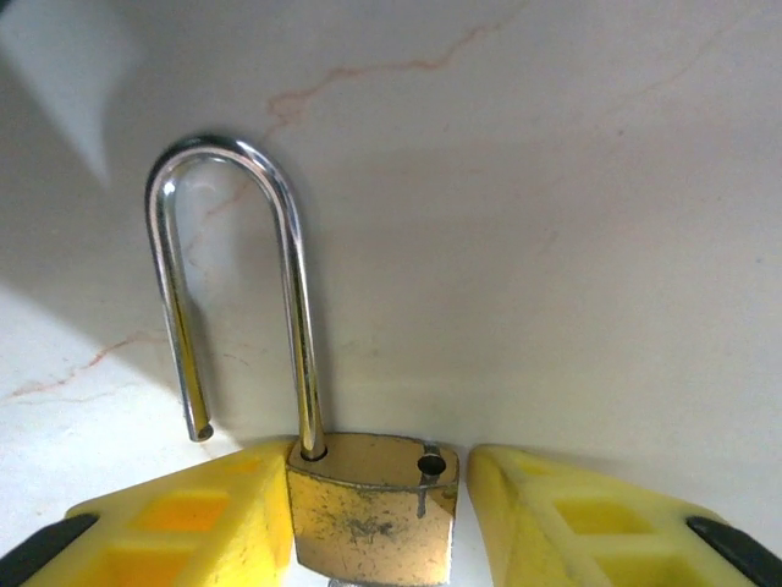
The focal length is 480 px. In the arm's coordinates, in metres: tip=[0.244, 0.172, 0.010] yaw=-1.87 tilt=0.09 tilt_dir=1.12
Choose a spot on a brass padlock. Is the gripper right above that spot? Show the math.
Brass padlock: at (373, 514)
Going straight down, the gripper lands at: (395, 465)
Error right in the image ~ -0.003 m
Error up in the image ~ -0.001 m
Image right, in the arm's axes = (cos(yaw), sin(yaw)) = (cos(-1.87), sin(-1.87)) = (-0.295, -0.956)
Image up, in the arm's axes = (-sin(yaw), cos(yaw)) = (0.956, -0.295)
Move = error right * image right + error up * image up = -0.003 * (-0.295, -0.956) + (-0.001) * (0.956, -0.295) = (0.000, 0.003) m
Goal = tip + move = (0.244, 0.172) + (0.000, 0.003) = (0.244, 0.175) m
Length of the move = sqrt(0.000**2 + 0.003**2) = 0.003 m
Lined up (within 0.02 m)? 0.003 < 0.02, so yes
